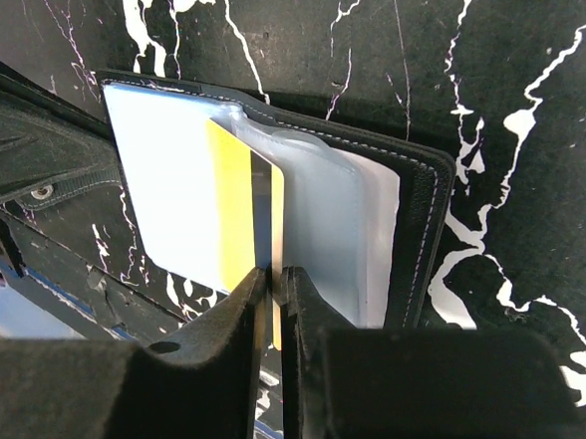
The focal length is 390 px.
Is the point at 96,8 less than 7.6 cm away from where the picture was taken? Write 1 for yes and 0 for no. 0
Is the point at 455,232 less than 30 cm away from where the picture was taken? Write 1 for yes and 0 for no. 1
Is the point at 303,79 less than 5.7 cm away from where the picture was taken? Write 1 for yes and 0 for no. 0
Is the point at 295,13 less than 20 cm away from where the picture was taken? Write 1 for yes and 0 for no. 1
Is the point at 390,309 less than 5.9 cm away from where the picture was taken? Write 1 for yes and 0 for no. 0
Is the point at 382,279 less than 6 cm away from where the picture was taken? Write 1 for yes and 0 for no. 0
